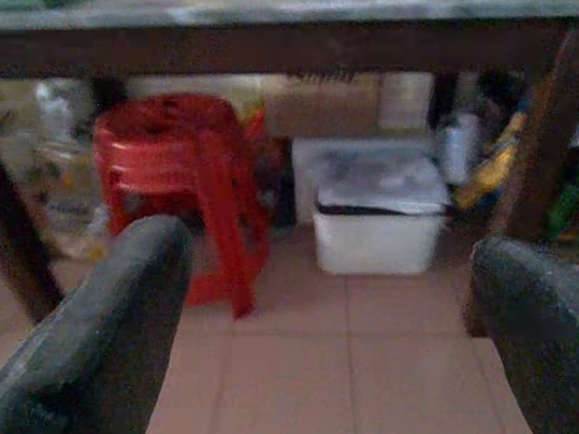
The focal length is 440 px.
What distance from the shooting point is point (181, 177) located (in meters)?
0.873

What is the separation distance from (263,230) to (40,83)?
2.312ft

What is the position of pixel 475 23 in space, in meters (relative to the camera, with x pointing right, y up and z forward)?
(0.251, 0.261, 0.581)

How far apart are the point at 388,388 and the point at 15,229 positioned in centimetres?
84.5

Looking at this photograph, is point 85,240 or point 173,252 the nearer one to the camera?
point 173,252

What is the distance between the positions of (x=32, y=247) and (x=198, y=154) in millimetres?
443

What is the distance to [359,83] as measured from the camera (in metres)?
1.113

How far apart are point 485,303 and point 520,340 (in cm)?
1.5

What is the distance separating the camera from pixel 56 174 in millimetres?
1123

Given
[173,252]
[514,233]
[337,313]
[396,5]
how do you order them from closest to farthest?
[173,252] < [396,5] < [514,233] < [337,313]

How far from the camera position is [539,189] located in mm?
738

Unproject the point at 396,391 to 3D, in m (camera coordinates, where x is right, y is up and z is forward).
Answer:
(0.225, -0.365, 0.909)

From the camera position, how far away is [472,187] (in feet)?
3.674

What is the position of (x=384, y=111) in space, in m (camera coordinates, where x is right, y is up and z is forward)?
(0.258, 0.287, 1.185)

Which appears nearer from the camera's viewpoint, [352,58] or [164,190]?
[352,58]

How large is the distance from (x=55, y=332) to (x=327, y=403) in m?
0.919

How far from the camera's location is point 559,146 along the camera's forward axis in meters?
0.686

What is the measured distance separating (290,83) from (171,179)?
1.420 feet

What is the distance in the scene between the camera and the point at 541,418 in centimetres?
7.5

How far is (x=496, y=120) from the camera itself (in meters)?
1.088

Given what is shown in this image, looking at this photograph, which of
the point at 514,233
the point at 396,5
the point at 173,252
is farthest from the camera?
the point at 514,233

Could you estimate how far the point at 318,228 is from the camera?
42.71 inches

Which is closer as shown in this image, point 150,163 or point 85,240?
point 150,163
